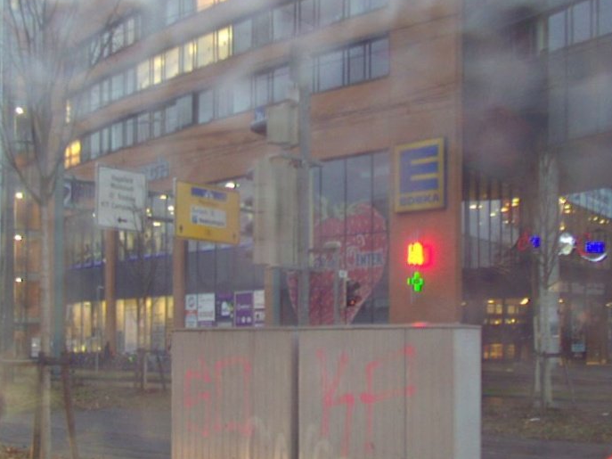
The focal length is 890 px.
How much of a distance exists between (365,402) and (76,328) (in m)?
57.4

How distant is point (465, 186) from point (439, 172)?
178 inches

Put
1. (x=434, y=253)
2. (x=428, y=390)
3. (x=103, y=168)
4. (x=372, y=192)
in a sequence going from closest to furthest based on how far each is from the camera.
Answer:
1. (x=428, y=390)
2. (x=103, y=168)
3. (x=434, y=253)
4. (x=372, y=192)

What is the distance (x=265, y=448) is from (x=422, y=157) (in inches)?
1399

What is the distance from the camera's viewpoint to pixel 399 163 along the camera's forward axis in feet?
136

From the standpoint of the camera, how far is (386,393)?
5556mm

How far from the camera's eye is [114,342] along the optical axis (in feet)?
184

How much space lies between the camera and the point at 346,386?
5.76 metres

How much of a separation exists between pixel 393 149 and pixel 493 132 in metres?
4.78

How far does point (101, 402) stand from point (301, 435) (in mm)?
19150

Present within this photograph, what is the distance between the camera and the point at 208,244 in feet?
111

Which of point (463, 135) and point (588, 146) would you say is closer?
point (588, 146)

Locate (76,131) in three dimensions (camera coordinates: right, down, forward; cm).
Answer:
(-219, -91, 837)

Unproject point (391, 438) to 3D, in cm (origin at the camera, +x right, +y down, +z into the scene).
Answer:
(53, 126, 551)

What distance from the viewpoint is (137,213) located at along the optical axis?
3085 centimetres

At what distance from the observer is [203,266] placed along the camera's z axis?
3362 centimetres

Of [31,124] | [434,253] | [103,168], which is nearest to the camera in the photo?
[31,124]

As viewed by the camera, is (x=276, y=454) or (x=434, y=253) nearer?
(x=276, y=454)

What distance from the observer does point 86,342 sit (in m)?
59.0

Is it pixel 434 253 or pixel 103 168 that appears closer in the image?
pixel 103 168

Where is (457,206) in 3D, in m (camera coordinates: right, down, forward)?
(6.50, -0.91, 40.16)

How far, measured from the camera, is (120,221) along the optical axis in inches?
1191

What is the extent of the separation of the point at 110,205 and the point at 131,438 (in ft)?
51.9
